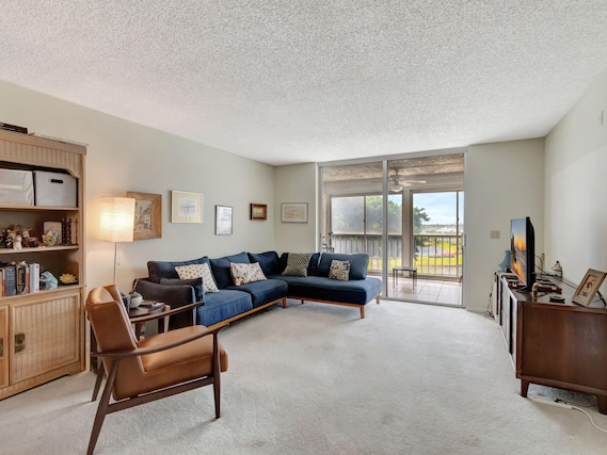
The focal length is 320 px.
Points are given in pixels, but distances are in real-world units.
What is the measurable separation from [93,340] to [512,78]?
4.24 metres

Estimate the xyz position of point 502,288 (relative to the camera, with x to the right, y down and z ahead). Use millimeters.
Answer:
(2146, 654, 3409)

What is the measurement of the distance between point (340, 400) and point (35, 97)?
3.55 metres

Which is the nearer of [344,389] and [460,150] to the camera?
[344,389]

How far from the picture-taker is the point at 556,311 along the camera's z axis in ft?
7.34

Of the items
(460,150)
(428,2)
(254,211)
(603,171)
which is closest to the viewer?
(428,2)

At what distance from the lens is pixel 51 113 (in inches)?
113

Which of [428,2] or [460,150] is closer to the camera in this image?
[428,2]

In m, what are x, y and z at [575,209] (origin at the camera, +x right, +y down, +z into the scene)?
(2.55, -0.17, 2.97)

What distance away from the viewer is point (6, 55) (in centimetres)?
218

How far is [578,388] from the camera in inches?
84.9

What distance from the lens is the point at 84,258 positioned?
2731 mm

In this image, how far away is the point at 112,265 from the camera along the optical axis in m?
3.36

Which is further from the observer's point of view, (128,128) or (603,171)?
(128,128)

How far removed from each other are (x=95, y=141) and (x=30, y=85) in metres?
0.66

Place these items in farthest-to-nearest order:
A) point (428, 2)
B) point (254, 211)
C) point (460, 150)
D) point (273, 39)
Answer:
1. point (254, 211)
2. point (460, 150)
3. point (273, 39)
4. point (428, 2)

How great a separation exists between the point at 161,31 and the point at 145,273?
269 cm

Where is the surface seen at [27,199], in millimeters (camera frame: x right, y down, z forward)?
(-2115, -212, 2429)

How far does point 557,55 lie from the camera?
217cm

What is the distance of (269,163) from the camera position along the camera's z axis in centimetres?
591

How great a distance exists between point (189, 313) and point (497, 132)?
417 centimetres

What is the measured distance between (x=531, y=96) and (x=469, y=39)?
133 centimetres

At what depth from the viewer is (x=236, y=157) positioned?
515cm
